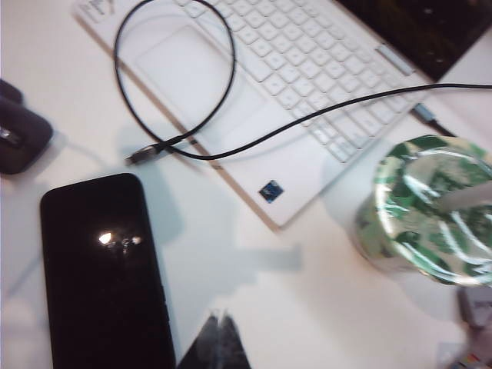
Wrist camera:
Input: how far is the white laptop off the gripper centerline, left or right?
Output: 0.059 m right
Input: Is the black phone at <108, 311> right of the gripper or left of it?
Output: left
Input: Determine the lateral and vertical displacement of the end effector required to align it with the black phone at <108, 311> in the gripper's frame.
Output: 0.096 m left, 0.130 m down
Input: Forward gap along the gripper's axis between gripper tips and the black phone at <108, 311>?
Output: about 0.104 m
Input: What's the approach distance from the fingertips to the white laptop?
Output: about 0.295 m
